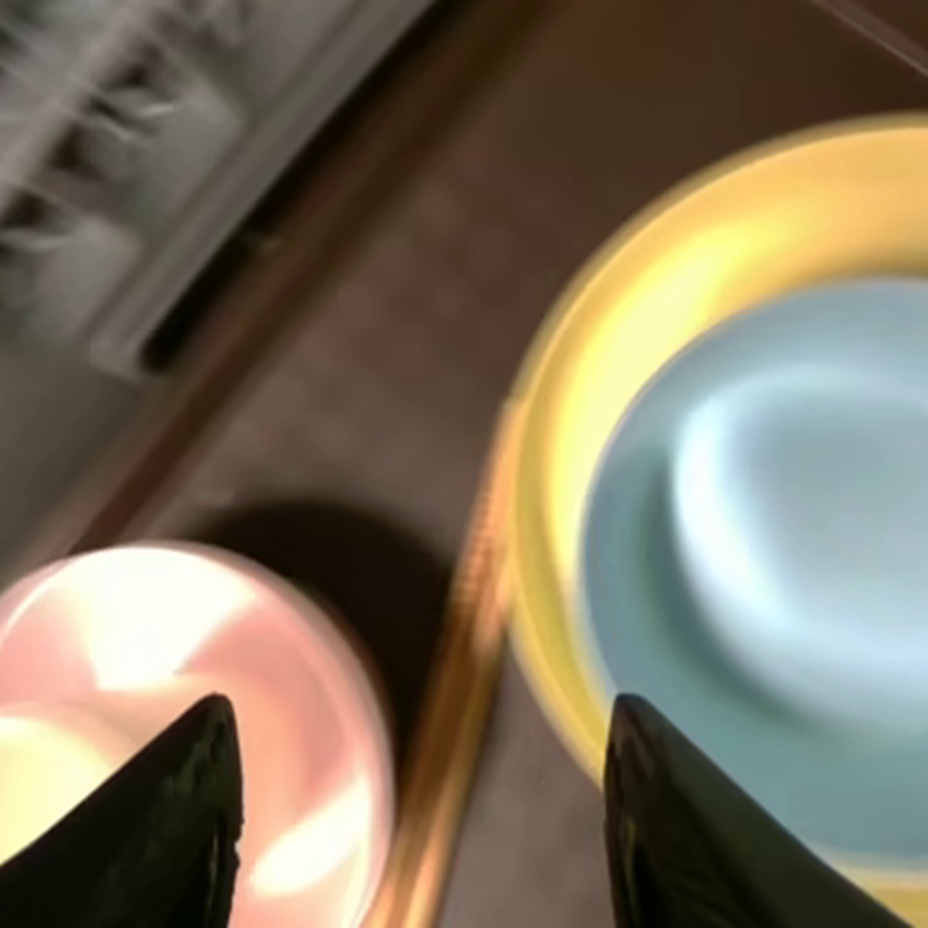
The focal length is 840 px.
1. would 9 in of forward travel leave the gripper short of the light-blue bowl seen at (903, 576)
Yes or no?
No.
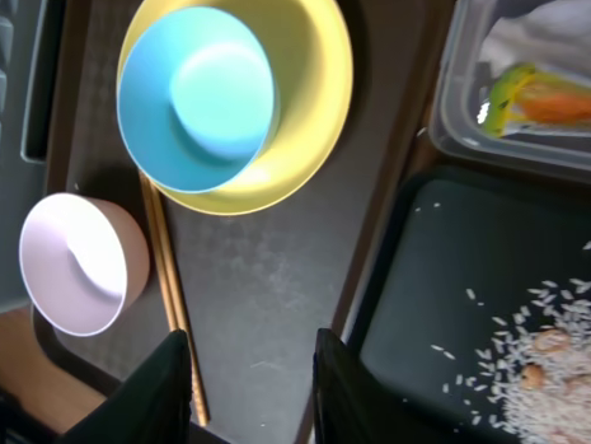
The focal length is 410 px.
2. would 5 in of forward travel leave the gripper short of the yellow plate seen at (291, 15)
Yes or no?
Yes.
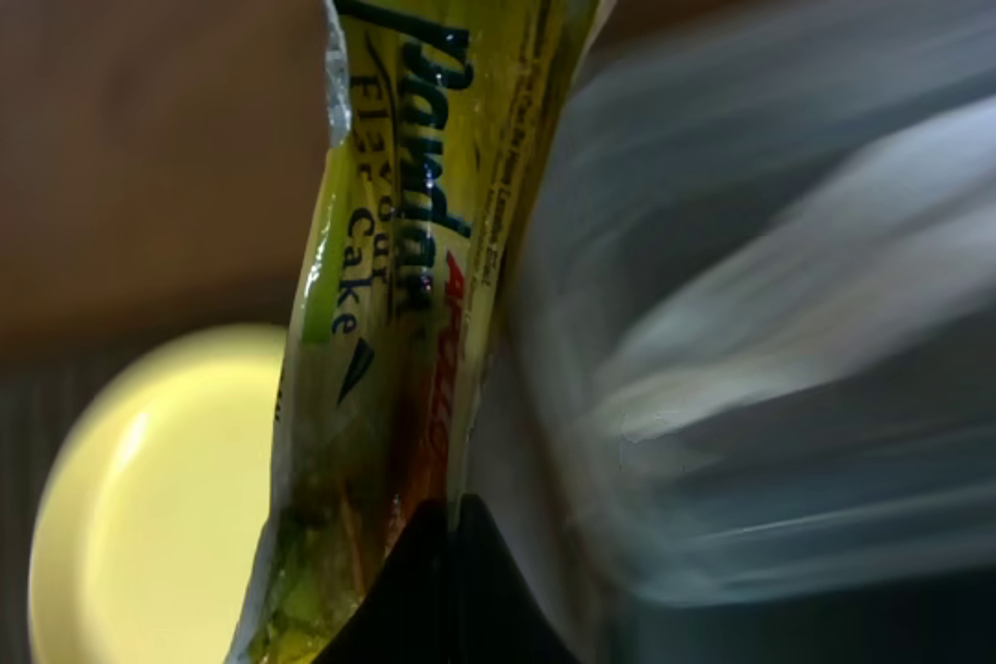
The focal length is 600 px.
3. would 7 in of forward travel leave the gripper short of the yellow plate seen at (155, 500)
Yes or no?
No.
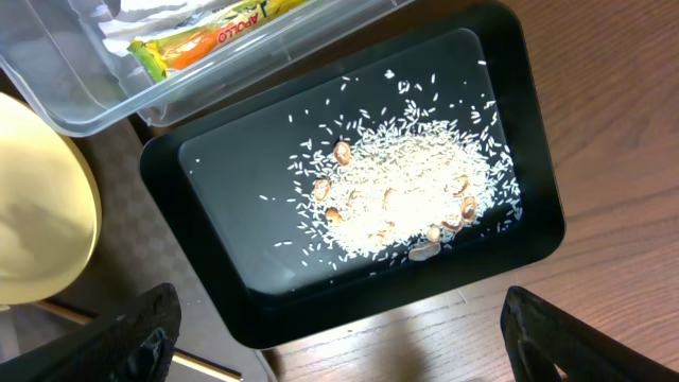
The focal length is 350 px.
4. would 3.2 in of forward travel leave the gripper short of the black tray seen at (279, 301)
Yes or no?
Yes.
